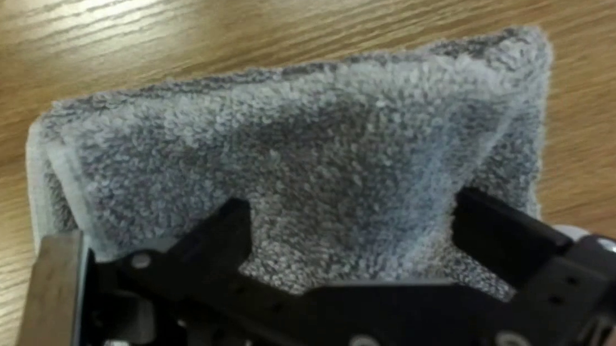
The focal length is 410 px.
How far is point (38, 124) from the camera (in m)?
0.15
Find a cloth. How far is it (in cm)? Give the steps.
Pixel: (305, 141)
Endpoints: (26, 150), (541, 162)
Size in the image = sqrt((541 - 26)**2 + (162 - 150)**2) = 515 px
True size ~ 20.2 cm
Depth = focal length * true size / size in the image = 410 * 20.2 / 515 = 16.1 cm
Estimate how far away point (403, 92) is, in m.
0.15
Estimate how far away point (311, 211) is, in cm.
16.5
